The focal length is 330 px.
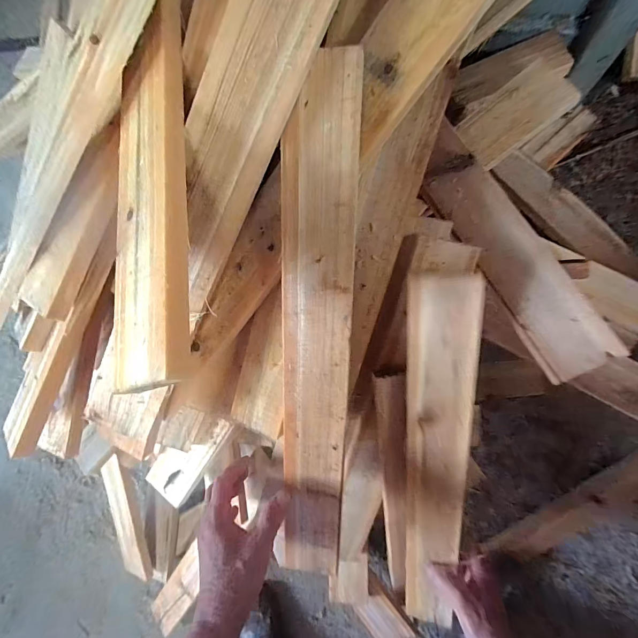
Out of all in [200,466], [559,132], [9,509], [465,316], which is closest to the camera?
[465,316]

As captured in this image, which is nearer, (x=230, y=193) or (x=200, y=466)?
(x=230, y=193)

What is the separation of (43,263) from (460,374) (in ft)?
1.320

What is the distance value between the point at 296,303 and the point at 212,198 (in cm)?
10.6

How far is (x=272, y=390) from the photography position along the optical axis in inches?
13.45

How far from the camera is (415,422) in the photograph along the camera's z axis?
353 millimetres

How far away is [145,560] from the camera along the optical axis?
0.606 meters

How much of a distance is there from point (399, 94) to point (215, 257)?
189 mm

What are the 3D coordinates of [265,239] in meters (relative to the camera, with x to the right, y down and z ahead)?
(-0.049, -0.073, 0.303)

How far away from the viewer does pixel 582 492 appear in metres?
0.546

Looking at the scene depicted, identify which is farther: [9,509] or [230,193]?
[9,509]

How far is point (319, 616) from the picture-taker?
603 mm

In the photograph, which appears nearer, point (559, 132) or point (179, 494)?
point (179, 494)

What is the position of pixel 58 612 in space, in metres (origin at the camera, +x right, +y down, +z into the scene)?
(-0.563, 0.633, 0.715)

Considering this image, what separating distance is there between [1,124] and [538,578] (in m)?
1.178

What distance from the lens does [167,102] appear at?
23.0 centimetres

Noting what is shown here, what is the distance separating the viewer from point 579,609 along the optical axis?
53.5cm

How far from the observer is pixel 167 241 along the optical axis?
7.98 inches

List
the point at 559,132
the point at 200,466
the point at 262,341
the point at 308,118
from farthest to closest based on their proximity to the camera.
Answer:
the point at 559,132 > the point at 200,466 > the point at 262,341 > the point at 308,118

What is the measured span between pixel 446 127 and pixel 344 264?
199 mm

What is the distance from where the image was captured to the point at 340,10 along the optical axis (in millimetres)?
279

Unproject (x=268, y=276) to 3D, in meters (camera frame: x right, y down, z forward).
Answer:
(-0.047, -0.040, 0.309)

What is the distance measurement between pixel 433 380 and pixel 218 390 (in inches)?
9.10
